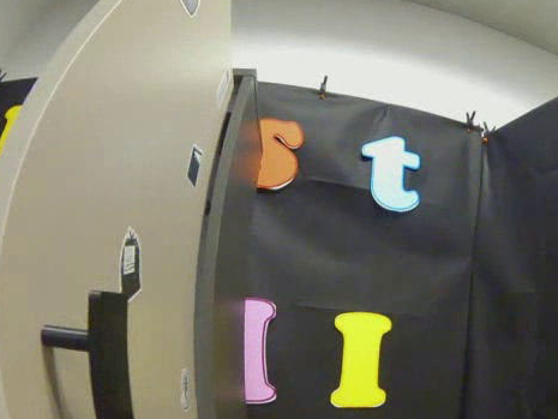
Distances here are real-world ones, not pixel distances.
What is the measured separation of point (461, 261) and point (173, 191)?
3.506 ft

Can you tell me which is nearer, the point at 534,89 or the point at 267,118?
the point at 267,118

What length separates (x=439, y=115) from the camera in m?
1.284

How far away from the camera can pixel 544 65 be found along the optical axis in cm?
150.0

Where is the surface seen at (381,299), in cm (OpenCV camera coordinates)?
(30.0, 30.5, 108.2)

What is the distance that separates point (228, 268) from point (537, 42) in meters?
1.965

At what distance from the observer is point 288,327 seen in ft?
3.344

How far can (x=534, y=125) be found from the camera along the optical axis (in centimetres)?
92.7

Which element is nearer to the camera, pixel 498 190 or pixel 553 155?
pixel 553 155

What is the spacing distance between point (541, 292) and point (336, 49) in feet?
3.818

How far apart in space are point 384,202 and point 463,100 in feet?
2.123

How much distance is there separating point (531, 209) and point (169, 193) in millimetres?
964

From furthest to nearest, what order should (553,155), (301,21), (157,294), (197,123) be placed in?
1. (301,21)
2. (553,155)
3. (197,123)
4. (157,294)

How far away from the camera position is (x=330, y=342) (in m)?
1.026

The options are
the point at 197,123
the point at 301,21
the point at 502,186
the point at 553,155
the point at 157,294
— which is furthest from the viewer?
the point at 301,21

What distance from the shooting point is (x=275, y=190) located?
1.104 meters

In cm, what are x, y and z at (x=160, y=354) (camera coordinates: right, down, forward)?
(-11.0, 13.0, 29.8)

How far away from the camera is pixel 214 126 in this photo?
0.467 meters

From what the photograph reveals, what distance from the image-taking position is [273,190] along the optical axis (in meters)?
1.101

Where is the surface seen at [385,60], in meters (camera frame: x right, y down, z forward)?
(0.357, -0.665, 1.350)

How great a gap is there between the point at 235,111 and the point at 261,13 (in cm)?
103.0

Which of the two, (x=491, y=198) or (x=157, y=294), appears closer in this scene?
(x=157, y=294)

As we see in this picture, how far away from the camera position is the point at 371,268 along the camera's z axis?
1.103m
